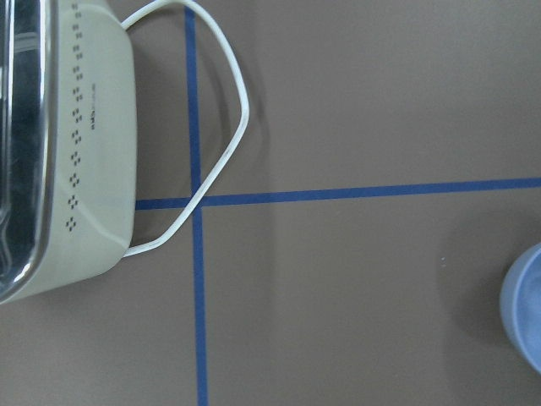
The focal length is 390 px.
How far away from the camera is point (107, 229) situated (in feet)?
1.008

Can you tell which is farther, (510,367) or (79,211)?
(510,367)

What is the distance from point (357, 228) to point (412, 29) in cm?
21.3

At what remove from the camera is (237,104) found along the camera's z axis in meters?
0.392

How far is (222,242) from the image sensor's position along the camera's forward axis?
0.386 metres

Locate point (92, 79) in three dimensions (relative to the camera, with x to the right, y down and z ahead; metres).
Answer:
(-0.122, -0.086, 0.270)

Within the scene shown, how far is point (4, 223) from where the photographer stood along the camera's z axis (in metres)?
0.210

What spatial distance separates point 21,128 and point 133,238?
0.608ft

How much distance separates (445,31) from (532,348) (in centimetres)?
32.6

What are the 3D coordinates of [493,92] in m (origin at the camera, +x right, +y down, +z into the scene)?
(0.229, -0.115, 0.402)

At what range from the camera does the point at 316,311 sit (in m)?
0.385

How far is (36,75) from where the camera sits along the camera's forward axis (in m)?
0.214

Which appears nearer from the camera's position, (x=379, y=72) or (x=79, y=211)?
(x=79, y=211)

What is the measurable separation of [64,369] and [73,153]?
0.243 metres

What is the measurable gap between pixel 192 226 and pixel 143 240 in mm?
49

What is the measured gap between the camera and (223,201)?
15.26 inches

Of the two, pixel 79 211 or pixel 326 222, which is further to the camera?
pixel 326 222

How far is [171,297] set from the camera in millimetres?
381

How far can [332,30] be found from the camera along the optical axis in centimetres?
40.0

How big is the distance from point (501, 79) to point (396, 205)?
0.561 feet

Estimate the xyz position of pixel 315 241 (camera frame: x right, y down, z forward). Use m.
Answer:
(0.045, 0.036, 0.389)
